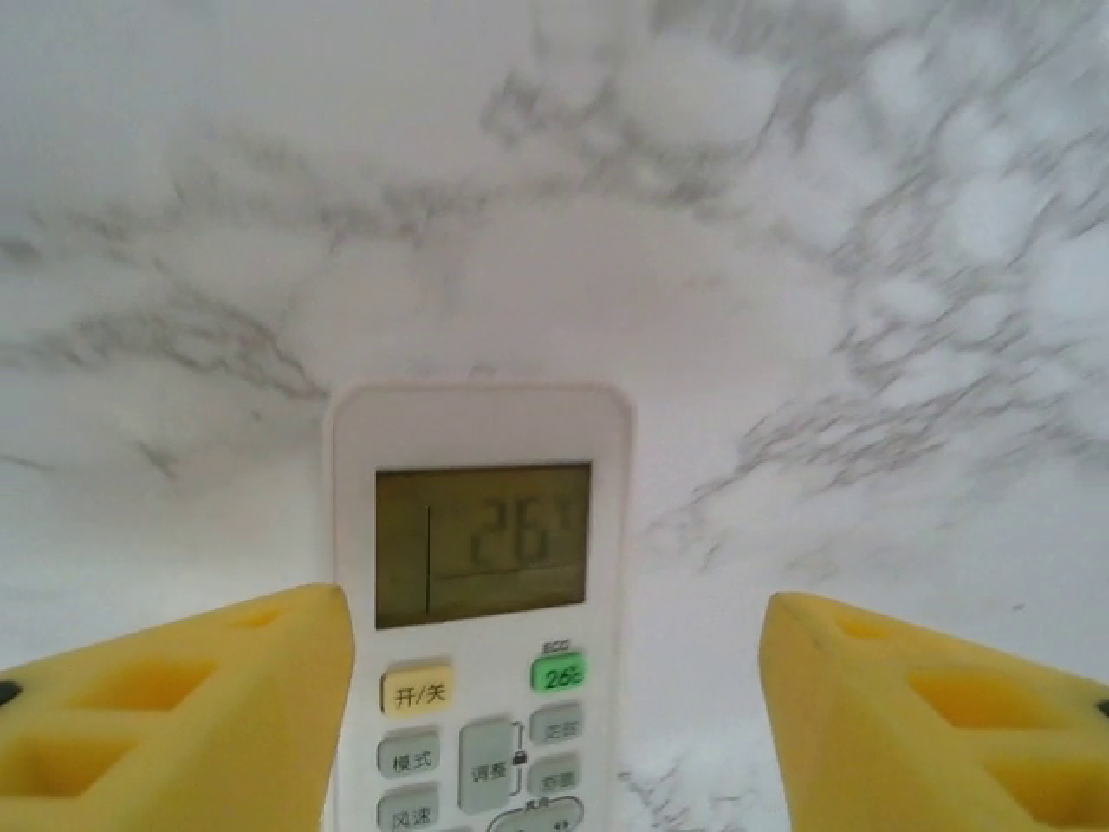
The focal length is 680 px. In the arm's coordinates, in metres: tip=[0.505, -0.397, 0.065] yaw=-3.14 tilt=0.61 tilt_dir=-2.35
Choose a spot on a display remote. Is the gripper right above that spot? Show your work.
Display remote: pixel (482, 591)
Spot straight below the gripper: (498, 573)
Error right in the picture ≈ -0.003 m
Error up in the picture ≈ -0.003 m
Picture right, in the arm's axes = (cos(yaw), sin(yaw)) = (cos(-3.14), sin(-3.14)) = (-1.000, -0.002)
Picture up, in the arm's axes = (-sin(yaw), cos(yaw)) = (0.002, -1.000)
Move = error right × picture right + error up × picture up = -0.003 × (-1.000, -0.002) + (-0.003) × (0.002, -1.000) = (0.003, 0.003) m
Target = tip + move = (0.505, -0.397) + (0.003, 0.003) = (0.508, -0.394) m
Length of the move = √(0.003² + 0.003²) = 0.004 m
Lined up (within 0.02 m)? 0.004 < 0.02, so yes
